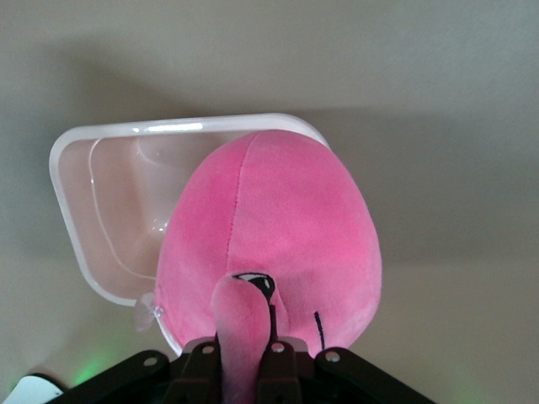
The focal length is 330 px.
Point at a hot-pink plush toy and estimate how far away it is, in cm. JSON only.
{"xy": [272, 212], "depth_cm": 17.2}
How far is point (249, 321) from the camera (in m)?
0.113
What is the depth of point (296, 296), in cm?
15.5
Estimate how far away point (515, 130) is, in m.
0.388
